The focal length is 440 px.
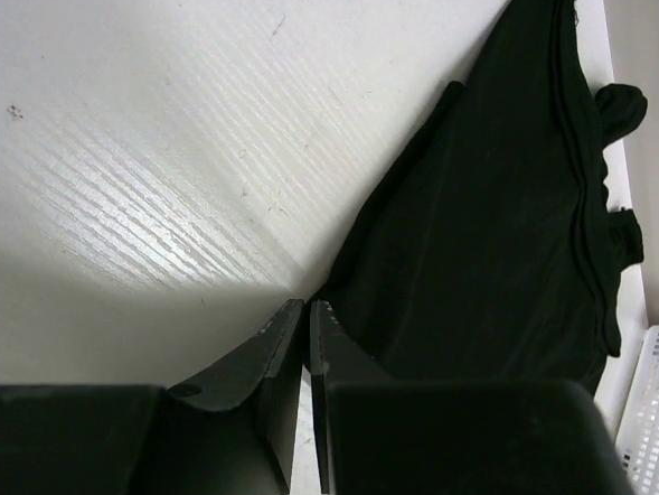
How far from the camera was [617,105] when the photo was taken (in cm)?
34.1

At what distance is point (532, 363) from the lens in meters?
0.324

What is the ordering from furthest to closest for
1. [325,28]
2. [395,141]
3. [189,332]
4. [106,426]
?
1. [395,141]
2. [325,28]
3. [189,332]
4. [106,426]

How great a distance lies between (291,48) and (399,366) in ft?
0.456

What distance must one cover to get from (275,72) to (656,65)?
40.9cm

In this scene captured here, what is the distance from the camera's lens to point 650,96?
41.4 cm

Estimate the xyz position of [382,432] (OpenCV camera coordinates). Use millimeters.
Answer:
(4, 13, 31)

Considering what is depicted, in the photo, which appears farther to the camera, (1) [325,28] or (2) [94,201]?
(1) [325,28]

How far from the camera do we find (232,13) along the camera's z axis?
0.124 meters

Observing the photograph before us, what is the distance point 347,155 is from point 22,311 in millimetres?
113

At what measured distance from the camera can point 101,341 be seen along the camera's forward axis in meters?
0.108

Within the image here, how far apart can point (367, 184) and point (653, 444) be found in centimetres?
64.1

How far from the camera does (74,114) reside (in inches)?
3.88

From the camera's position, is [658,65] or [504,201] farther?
[658,65]

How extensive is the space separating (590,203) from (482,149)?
17.7 cm

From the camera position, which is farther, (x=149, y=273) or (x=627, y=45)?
(x=627, y=45)

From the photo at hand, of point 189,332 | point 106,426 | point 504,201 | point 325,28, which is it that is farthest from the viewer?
point 504,201

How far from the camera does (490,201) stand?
24.3 centimetres

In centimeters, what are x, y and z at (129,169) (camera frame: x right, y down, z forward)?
(-5.0, -2.0, 10.9)

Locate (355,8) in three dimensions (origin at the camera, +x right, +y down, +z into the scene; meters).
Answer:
(0.009, -0.085, 0.157)

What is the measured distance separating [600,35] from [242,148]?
342 millimetres

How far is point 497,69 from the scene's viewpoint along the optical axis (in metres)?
0.231

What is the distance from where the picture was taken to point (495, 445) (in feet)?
0.099
